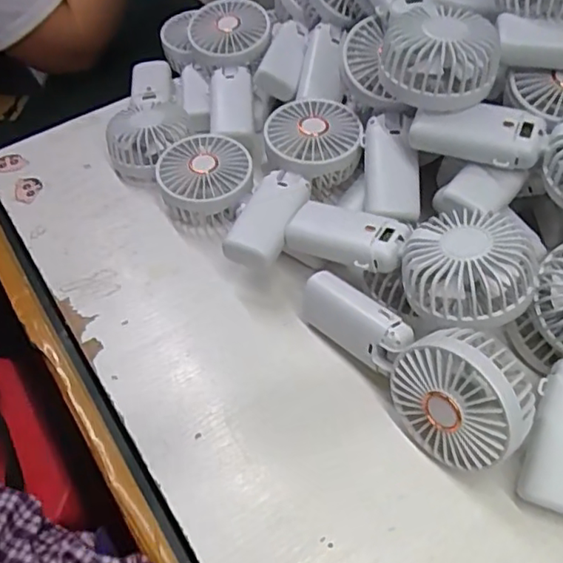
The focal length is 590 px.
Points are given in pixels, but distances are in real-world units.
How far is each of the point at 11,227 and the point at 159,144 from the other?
163mm

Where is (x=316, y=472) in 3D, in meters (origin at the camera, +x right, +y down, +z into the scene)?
(0.024, 0.130, 0.403)

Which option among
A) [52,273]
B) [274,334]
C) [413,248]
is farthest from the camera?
[52,273]

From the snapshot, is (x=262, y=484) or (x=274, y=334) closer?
(x=262, y=484)

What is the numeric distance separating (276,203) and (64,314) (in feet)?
0.656

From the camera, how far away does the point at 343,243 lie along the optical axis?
44.0cm

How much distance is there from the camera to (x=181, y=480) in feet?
1.313

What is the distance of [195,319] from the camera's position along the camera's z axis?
488 millimetres

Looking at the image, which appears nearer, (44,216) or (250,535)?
(250,535)

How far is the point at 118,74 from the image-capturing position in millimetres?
760

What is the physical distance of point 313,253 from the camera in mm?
466

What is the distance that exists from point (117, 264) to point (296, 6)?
34.3 centimetres

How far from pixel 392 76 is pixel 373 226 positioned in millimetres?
113

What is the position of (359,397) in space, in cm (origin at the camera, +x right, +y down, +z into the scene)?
(5.7, 8.5, 43.3)

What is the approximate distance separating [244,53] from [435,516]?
18.94 inches

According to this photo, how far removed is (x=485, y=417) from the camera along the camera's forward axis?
35.0 centimetres

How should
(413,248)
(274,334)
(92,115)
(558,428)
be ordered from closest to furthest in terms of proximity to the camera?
1. (558,428)
2. (413,248)
3. (274,334)
4. (92,115)

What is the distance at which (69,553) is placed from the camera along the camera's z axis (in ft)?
1.064

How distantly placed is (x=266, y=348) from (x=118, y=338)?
4.79 inches

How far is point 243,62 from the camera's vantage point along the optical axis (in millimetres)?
629

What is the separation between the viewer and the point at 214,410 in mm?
435

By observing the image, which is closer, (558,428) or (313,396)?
(558,428)

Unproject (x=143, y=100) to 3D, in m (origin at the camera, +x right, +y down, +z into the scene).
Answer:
(-0.148, -0.195, 0.637)
